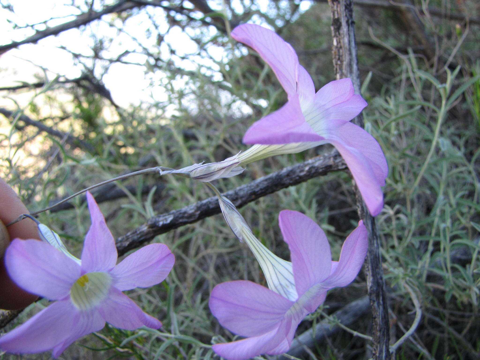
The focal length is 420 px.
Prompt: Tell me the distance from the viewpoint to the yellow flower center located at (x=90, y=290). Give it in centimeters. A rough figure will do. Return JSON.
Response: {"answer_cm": 10}

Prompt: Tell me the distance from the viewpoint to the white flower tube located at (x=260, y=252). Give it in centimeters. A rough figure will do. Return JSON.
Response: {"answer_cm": 10}

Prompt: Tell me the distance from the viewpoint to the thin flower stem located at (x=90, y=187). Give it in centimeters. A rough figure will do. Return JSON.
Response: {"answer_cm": 10}

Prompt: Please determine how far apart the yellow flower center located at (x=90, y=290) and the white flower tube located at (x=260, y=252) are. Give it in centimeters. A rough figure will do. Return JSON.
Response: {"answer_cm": 4}

